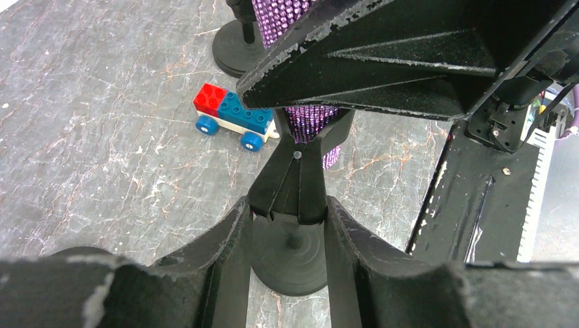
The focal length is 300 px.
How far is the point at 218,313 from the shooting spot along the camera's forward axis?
0.224ft

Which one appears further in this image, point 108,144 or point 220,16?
point 220,16

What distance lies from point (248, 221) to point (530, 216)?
403 millimetres

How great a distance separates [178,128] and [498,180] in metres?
0.427

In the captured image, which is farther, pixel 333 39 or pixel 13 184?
pixel 13 184

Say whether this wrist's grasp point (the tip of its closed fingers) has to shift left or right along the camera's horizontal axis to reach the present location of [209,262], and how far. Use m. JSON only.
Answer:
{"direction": "left", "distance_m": 0.018}

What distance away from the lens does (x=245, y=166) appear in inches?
14.83

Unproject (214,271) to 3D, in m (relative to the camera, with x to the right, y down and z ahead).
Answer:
(-0.017, 0.023, 0.064)

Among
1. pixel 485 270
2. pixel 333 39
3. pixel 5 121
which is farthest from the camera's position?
pixel 5 121

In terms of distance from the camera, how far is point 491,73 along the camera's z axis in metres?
0.081

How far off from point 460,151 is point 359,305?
15.59 inches

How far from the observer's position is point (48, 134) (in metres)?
0.383

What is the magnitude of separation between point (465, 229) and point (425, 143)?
0.121 meters

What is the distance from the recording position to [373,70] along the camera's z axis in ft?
0.312

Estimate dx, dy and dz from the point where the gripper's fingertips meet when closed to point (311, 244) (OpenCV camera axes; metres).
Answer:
(0.021, 0.070, 0.177)

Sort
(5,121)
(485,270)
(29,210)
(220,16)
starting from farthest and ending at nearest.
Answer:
(220,16)
(5,121)
(29,210)
(485,270)

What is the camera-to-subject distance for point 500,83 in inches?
3.28

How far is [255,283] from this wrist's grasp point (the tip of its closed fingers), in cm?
20.9

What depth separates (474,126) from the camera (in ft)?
1.334

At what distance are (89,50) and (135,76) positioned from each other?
0.093 m

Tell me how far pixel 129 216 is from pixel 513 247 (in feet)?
1.488

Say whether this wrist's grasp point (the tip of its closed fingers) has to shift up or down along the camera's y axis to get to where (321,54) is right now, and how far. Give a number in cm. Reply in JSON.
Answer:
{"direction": "up", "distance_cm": 5.1}

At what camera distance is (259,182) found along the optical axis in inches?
5.33

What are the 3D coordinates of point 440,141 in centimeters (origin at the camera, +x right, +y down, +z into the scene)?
(20.1, -3.2, 40.3)

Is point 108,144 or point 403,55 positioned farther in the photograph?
point 108,144

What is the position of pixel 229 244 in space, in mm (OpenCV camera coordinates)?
(-19, 23, 86)

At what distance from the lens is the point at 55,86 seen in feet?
1.357
